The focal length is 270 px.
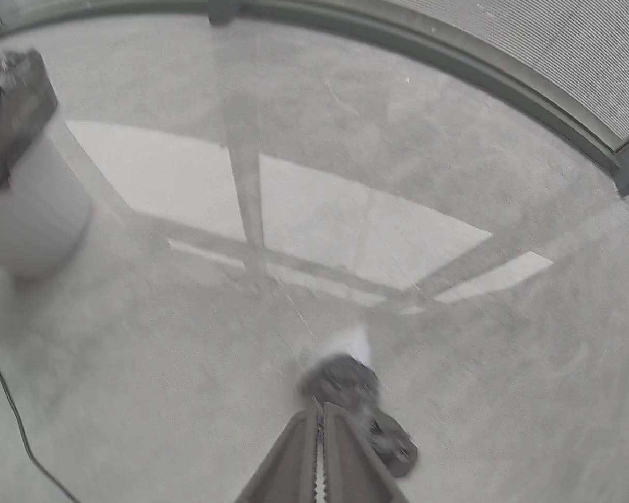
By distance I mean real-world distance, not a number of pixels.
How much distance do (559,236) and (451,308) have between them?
0.359 meters

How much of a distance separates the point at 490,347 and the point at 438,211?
0.233 m

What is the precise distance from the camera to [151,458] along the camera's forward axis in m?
0.243

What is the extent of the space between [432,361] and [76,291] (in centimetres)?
51.3

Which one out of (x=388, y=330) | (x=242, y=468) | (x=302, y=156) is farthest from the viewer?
(x=302, y=156)

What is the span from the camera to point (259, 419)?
283mm

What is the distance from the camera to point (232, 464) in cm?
25.5

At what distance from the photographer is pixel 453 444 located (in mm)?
285

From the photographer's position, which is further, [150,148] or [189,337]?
[150,148]

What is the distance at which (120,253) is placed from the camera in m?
0.345

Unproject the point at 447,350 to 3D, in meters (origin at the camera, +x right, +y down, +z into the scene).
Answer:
(0.185, 0.136, 0.339)

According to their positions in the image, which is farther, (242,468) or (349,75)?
(349,75)

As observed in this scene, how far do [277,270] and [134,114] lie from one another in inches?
17.11

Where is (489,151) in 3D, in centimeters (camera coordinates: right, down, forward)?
(38.9, -22.7, 52.6)

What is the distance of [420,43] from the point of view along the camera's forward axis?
599mm

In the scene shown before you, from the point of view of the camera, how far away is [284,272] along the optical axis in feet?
1.188

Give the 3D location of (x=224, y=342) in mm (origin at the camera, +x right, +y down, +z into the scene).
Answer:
(-111, 112, 316)

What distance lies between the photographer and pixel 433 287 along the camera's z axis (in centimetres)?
37.6

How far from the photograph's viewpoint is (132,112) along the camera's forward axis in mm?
445

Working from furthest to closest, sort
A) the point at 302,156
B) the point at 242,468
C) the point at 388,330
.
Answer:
the point at 302,156, the point at 388,330, the point at 242,468

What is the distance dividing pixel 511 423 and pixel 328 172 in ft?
1.598

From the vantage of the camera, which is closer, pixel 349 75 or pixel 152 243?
pixel 152 243

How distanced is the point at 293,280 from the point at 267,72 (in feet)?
1.522
